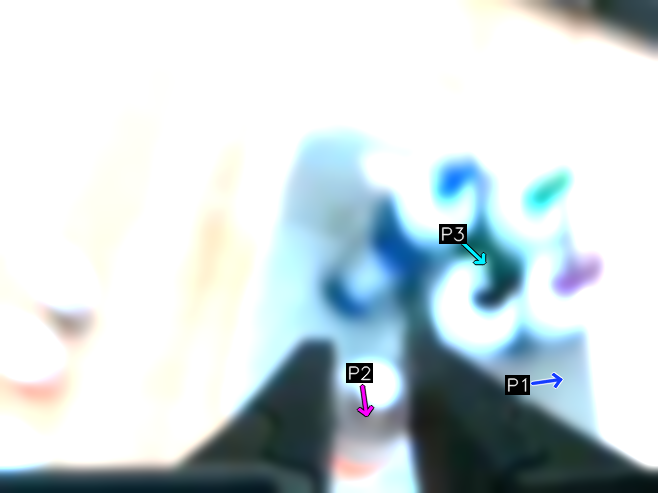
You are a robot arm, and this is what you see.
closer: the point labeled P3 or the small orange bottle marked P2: the small orange bottle marked P2
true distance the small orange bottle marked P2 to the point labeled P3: 14.1 cm
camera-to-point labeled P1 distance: 23.8 cm
